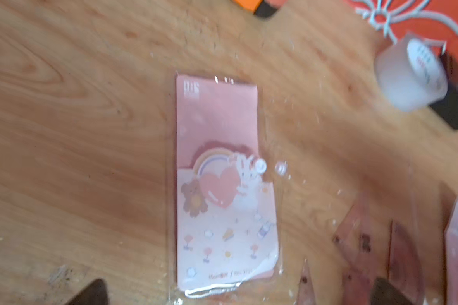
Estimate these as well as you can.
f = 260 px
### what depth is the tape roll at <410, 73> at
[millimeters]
Roughly 348 millimeters

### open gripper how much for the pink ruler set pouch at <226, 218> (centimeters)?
Roughly 7.8 centimeters

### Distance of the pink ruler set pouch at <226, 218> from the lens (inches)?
Roughly 8.1 inches

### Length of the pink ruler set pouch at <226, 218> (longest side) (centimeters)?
Roughly 16.6 centimeters

